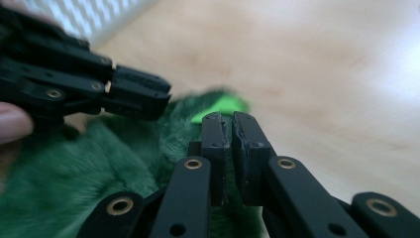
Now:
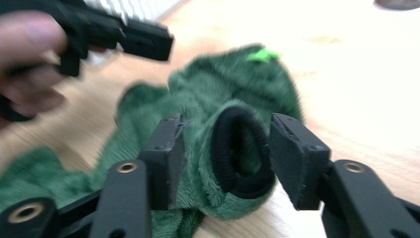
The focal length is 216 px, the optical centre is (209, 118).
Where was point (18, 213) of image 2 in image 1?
on the gripper
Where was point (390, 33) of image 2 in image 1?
out of view
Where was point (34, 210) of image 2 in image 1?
on the gripper
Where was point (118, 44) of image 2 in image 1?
moved
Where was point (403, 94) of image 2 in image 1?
out of view
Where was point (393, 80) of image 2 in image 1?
out of view
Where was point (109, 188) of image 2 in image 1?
on the gripper
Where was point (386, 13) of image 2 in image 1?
out of view
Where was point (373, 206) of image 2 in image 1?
on the gripper
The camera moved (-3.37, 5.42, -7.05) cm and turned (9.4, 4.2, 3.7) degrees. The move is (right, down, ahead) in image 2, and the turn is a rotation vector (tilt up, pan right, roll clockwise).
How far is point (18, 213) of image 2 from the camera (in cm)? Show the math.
Same point in image 1: it moves with the camera, so can't triangulate
Estimated depth ≈ 5.2 cm
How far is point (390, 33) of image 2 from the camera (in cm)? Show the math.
Same point in image 1: out of view, so can't triangulate
Estimated depth ≈ 23.6 cm
